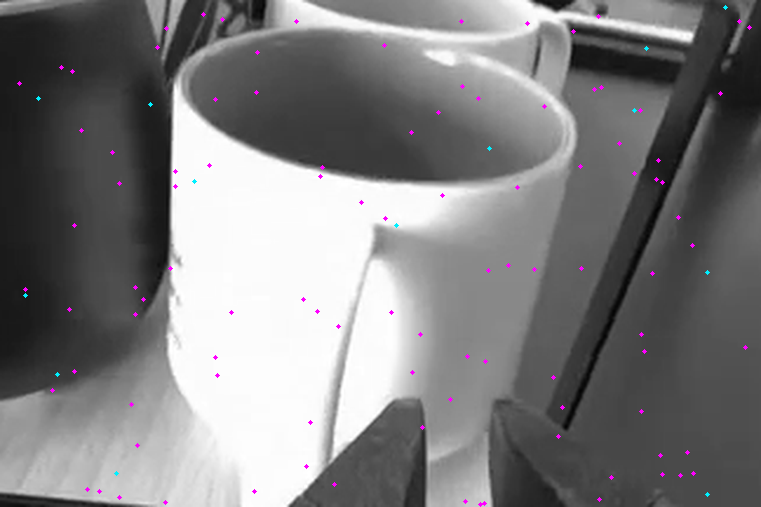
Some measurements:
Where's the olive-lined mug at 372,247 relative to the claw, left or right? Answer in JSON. {"value": "left"}
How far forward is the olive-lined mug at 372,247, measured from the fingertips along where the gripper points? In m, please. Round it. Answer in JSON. {"value_m": 0.04}
